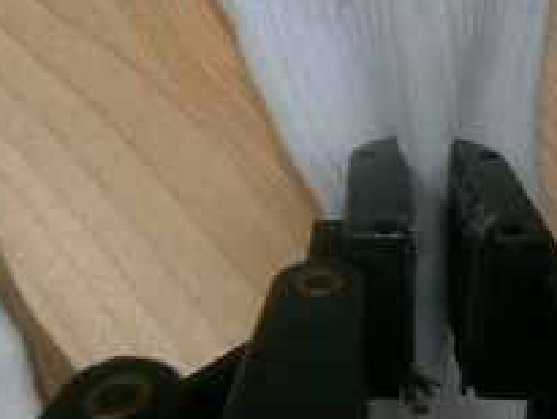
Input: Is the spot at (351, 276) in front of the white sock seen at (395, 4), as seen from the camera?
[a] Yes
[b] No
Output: a
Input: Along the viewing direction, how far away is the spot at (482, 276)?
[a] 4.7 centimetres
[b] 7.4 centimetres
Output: b
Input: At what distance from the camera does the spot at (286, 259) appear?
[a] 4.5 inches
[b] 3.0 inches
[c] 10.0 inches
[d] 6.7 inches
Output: a
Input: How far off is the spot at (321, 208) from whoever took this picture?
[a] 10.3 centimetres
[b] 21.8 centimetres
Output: a
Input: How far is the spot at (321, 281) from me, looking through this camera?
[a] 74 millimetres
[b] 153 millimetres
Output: a
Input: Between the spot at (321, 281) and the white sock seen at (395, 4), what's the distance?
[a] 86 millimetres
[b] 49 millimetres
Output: b
